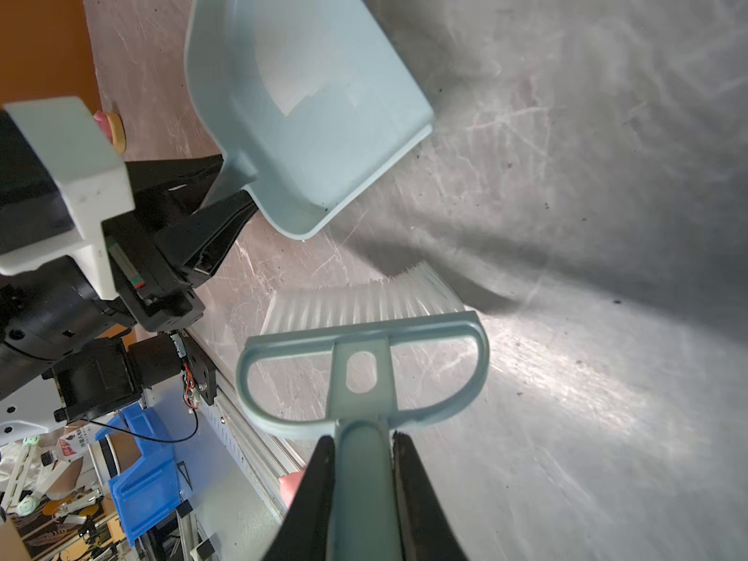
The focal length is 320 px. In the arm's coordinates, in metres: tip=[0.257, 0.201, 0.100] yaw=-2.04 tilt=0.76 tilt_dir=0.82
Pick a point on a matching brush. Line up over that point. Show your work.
Matching brush: at (363, 334)
Where the gripper would land: (478, 340)
Offset right in the picture ≈ -0.022 m
Offset up in the picture ≈ 0.018 m
Picture right, in the arm's axes = (cos(yaw), sin(yaw)) = (cos(-2.04), sin(-2.04)) = (-0.452, -0.892)
Picture up, in the arm's axes = (-sin(yaw), cos(yaw)) = (0.892, -0.452)
Move = offset right × picture right + offset up × picture up = -0.022 × (-0.452, -0.892) + 0.018 × (0.892, -0.452) = (0.026, 0.011) m
New position = tip + move = (0.257, 0.201) + (0.026, 0.011) = (0.283, 0.212) m
Length of the move = √(0.026² + 0.011²) = 0.028 m
Lined up before moving (within 0.02 m)? 0.028 ≥ 0.02, so no
